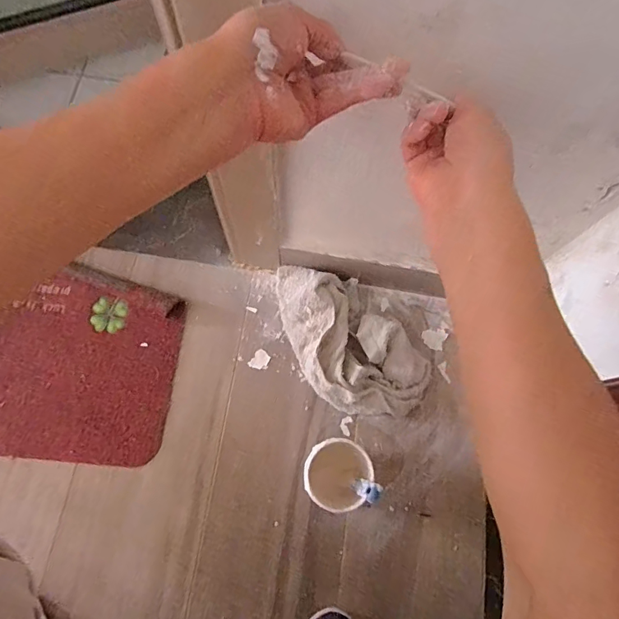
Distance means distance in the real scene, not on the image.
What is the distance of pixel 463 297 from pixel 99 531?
1.978 ft

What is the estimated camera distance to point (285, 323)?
2.234 feet

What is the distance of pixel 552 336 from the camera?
241 mm

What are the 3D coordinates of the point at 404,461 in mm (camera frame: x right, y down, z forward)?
(143, 229, 645)

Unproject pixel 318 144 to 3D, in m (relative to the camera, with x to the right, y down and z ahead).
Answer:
(0.011, -0.208, 0.540)

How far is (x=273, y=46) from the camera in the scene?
0.802 feet

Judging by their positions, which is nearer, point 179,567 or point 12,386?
point 179,567

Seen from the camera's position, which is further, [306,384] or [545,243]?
[306,384]

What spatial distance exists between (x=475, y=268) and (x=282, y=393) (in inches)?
18.06

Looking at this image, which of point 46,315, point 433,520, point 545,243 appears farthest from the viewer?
point 46,315

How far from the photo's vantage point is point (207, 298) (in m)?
0.71

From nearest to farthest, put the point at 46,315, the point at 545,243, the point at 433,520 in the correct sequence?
the point at 545,243
the point at 433,520
the point at 46,315

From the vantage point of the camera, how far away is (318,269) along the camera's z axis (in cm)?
67.5

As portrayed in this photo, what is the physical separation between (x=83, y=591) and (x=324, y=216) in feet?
1.97

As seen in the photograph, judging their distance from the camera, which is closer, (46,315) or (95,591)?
(95,591)

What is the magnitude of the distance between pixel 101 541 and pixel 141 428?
0.16 m

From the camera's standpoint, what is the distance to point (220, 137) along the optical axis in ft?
0.81

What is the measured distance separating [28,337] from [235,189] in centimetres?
41.6

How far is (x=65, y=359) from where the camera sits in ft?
2.22

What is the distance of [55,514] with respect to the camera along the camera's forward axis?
23.77 inches

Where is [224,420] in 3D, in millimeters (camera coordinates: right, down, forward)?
(-130, 170, 654)

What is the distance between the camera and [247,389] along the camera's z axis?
2.202 feet

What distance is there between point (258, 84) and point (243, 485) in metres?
0.55
